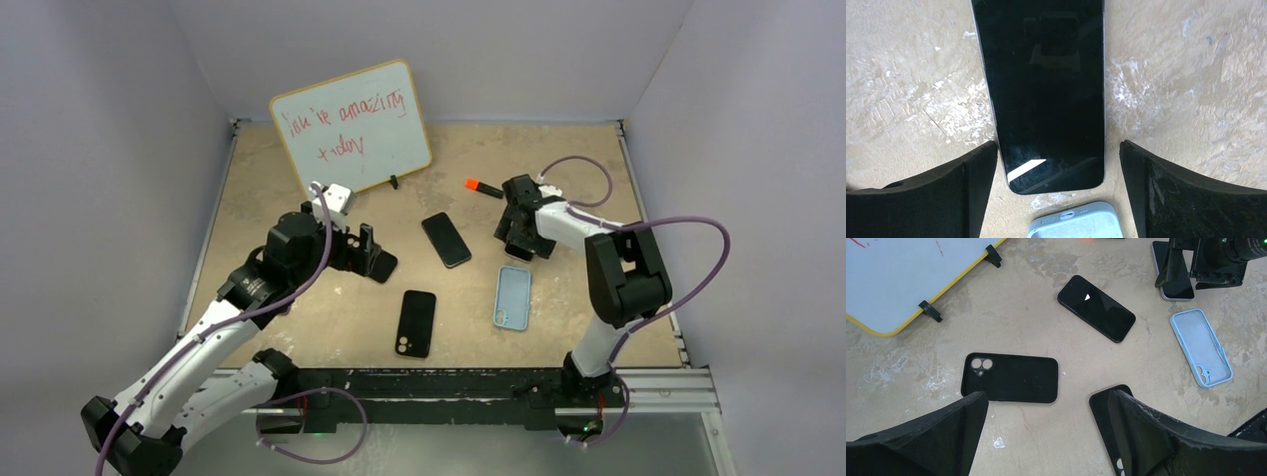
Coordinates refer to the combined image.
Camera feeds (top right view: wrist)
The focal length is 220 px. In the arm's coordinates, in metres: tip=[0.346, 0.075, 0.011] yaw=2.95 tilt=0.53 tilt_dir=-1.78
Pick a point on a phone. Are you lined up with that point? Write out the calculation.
Phone: pixel (1044, 89)
Going straight down, the gripper lands at: (1058, 144)
Error right in the picture ~ -0.009 m
Error up in the picture ~ 0.039 m
Picture right, in the arm's axes = (cos(yaw), sin(yaw)) = (cos(2.95), sin(2.95)) = (-0.982, 0.190)
Picture up, in the arm's axes = (-sin(yaw), cos(yaw)) = (-0.190, -0.982)
Move = error right * picture right + error up * picture up = -0.009 * (-0.982, 0.190) + 0.039 * (-0.190, -0.982) = (0.001, -0.040) m
Goal = tip + move = (0.346, 0.075) + (0.001, -0.040) = (0.347, 0.035) m
Distance to move = sqrt(0.001**2 + (-0.040)**2) = 0.040 m
Lined up (within 0.02 m)? 0.040 >= 0.02, so no
